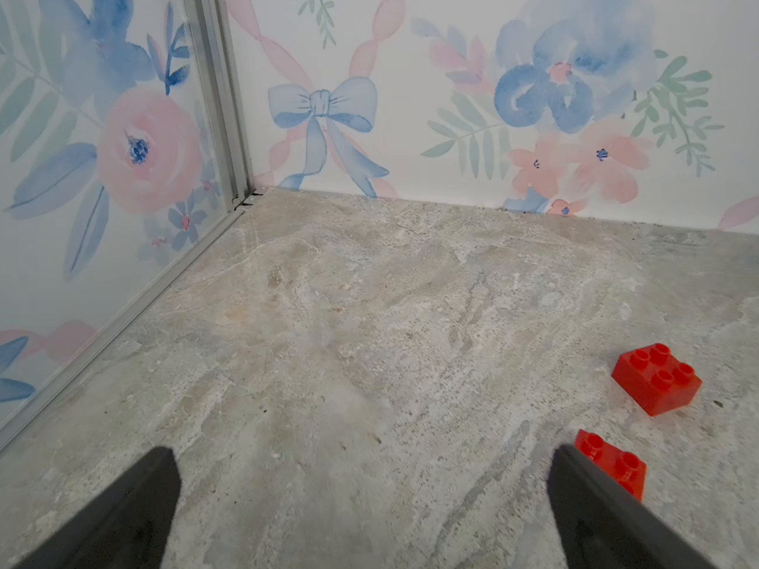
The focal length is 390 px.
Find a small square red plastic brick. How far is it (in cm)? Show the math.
Position in the image: (658, 381)
Edges: (634, 399), (675, 359)
Span in the image = √((675 - 634)² + (399 - 359)²) = 57 px
Real span ≈ 3.6 cm
Distance = focal length · real span / span in the image = 390 · 3.6 / 57 = 24.6 cm
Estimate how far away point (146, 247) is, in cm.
41.9
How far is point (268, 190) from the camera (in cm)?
51.0
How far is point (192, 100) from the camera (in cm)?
46.0
